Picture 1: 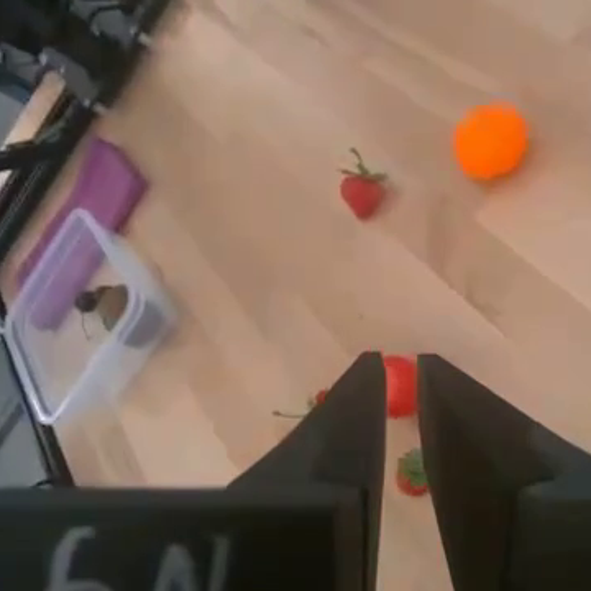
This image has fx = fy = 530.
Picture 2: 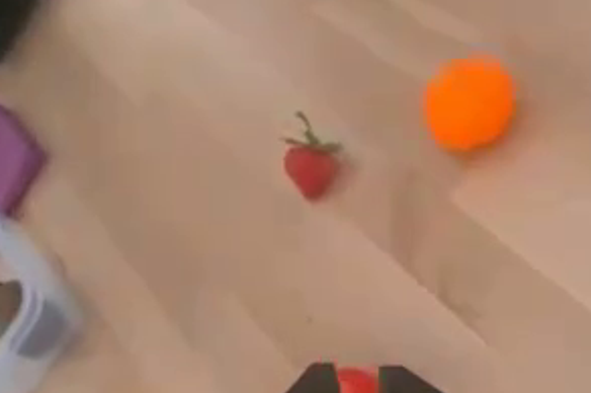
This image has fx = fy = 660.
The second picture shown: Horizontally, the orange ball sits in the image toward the right.
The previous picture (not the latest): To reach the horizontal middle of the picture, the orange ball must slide left.
